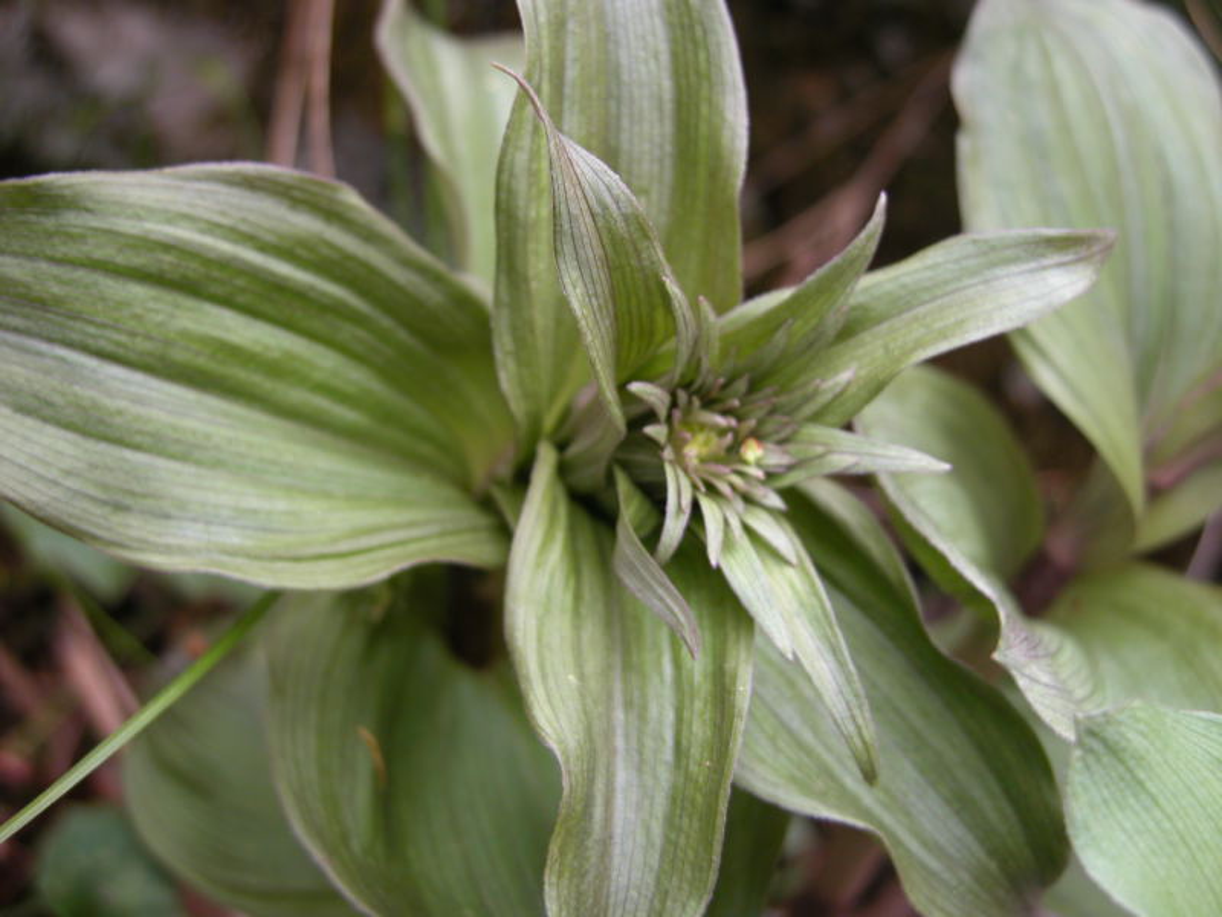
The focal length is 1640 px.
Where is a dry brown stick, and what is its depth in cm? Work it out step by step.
Location: (853, 193)
Edge pixels: (755, 278), (950, 58)
Size in the image = sqrt((950 - 755)**2 + (278 - 58)**2) = 294 px
True size ~ 5.8 cm
Depth = focal length * true size / size in the image = 1640 * 5.8 / 294 = 32.4 cm
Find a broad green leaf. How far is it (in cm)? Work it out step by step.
Location: (975, 523)
Edge pixels: (908, 370), (1070, 737)
Size in the image = sqrt((1070 - 908)**2 + (737 - 370)**2) = 401 px
True size ~ 5.6 cm
Depth = focal length * true size / size in the image = 1640 * 5.6 / 401 = 22.9 cm
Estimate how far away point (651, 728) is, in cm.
18.9
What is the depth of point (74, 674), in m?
0.280
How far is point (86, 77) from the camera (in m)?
0.292
